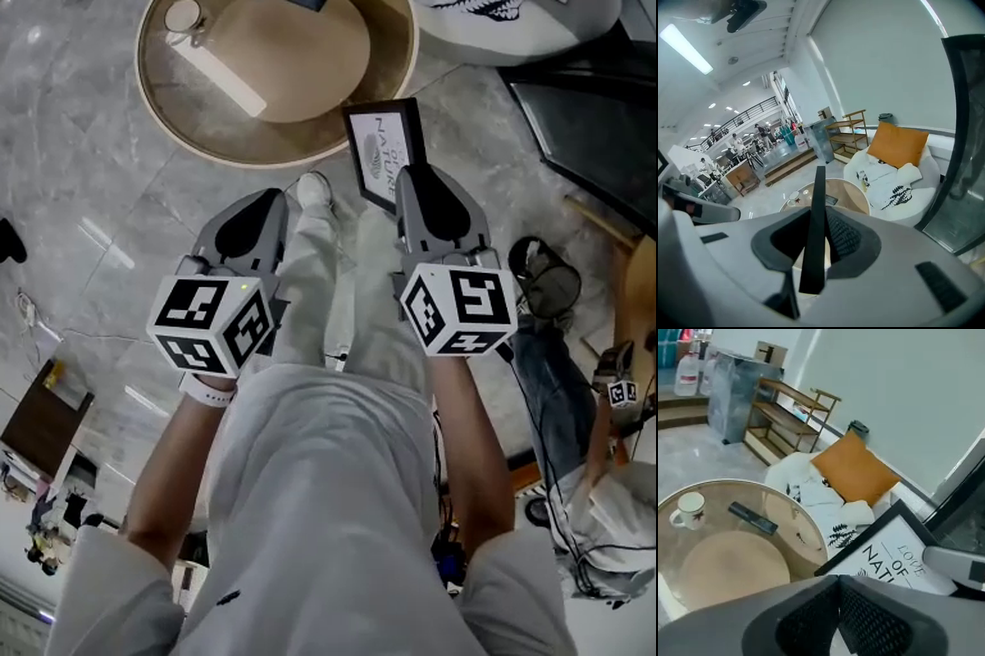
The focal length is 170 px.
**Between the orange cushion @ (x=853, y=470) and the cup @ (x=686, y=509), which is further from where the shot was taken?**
the orange cushion

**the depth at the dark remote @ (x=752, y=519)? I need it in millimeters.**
approx. 534 millimeters

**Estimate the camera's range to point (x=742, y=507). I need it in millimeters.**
approx. 545 millimeters

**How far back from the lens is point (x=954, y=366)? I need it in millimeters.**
approx. 841 millimeters

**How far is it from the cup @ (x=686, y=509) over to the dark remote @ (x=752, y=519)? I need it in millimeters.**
approx. 204 millimeters

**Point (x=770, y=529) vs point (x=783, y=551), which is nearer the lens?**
point (x=770, y=529)

